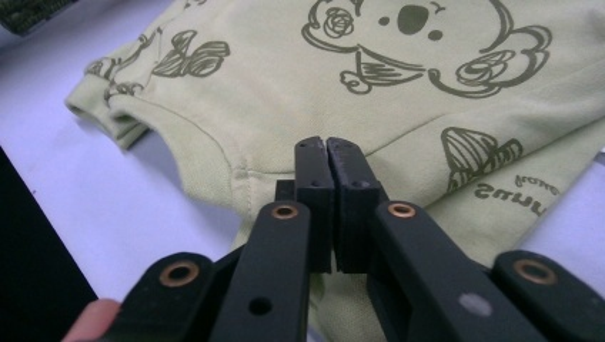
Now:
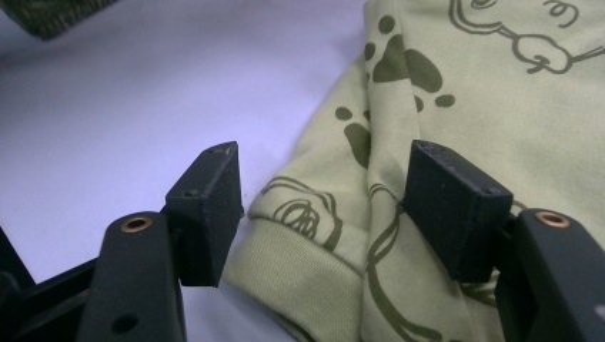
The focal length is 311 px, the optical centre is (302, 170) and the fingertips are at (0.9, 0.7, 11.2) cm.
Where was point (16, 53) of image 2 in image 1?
[6, 46]
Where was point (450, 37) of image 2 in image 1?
out of view
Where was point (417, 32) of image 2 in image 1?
out of view
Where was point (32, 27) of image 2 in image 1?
[12, 28]
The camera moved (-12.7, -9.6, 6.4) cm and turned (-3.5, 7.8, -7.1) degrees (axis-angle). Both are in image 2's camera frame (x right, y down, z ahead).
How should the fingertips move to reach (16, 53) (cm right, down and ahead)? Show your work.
Match in image 1: (6, 46)
Lens distortion: small
With the camera's turn undone = (6, 46) rotated by (3.5, -7.8, 7.1) degrees = (-76, -45)
Disparity in y = -45 - 53 = -98 px
Pixels from centre = -45 - 170 = -215 px
Depth = (focal length × move down - pixels from centre × move ahead) / disparity = (311 × (-9.6) - (-215) × 6.4) / (-98) = (-2985.6 - (-1376)) / (-98) = -1609.6 / (-98) = 16.4 cm
Right of the camera ≈ -15.2 cm
Down from the camera ≈ -6.3 cm
From the fingertips = (right, down, depth) - fingertips = (-15.2, -6.3, 16.4) - (0.9, 0.7, 11.2) = (-16.1, -7.0, 5.2) cm
Would closing now pinch that exact spot? no
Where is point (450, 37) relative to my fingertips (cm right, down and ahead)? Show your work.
Match in image 1: out of view, so can't triangulate
Depth ≈ 13.4 cm
Right of the camera = (x - centre x) × depth / focal length = (450 - 302) × 13.4 / 311 = 6.4 cm
Down from the camera = (y - centre y) × depth / focal length = (37 - 170) × 13.4 / 311 = -5.7 cm
From the fingertips = (right, down, depth) - fingertips = (6.4, -5.7, 13.4) - (0.9, 0.7, 11.2) = (5.5, -6.4, 2.2) cm
Would closing now pinch that exact spot? no
